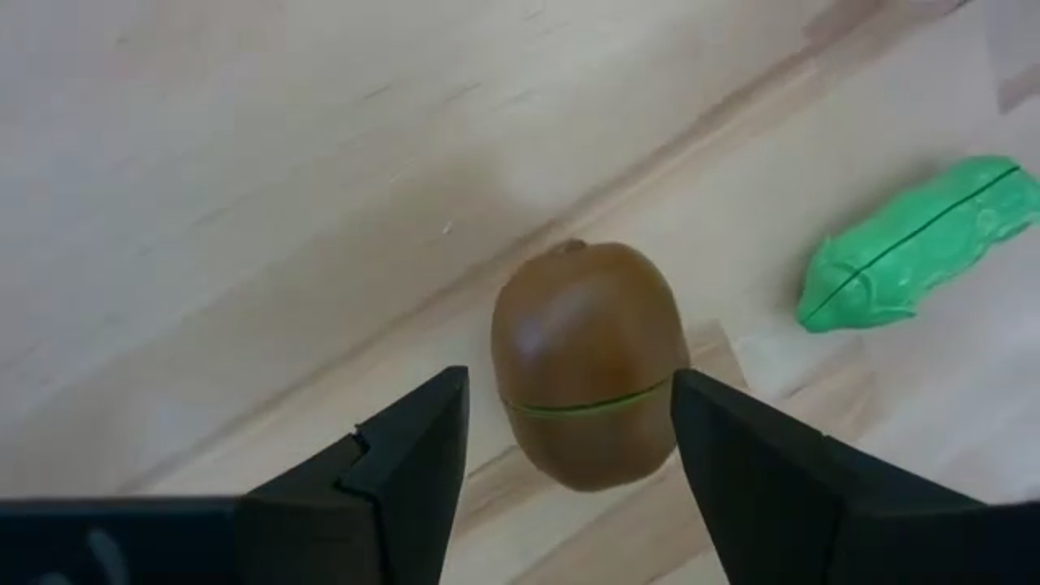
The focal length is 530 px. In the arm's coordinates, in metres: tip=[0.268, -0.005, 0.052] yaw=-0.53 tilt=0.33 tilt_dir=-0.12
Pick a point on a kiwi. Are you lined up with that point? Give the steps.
Kiwi: at (589, 385)
Where the gripper would land: (530, 349)
Offset right in the image: about 0.014 m
Offset up in the image: about -0.009 m
Image right, in the arm's axes = (cos(yaw), sin(yaw)) = (cos(-0.53), sin(-0.53)) = (0.863, -0.506)
Image up, in the arm's axes = (-sin(yaw), cos(yaw)) = (0.506, 0.863)
Move = offset right * image right + offset up * image up = 0.014 * (0.863, -0.506) + (-0.009) * (0.506, 0.863) = (0.008, -0.015) m
Target = tip + move = (0.268, -0.005) + (0.008, -0.015) = (0.276, -0.020) m
Distance to move = sqrt(0.008^2 + (-0.015)^2) = 0.017 m
Lined up (within 0.02 m)? 0.017 < 0.02, so yes
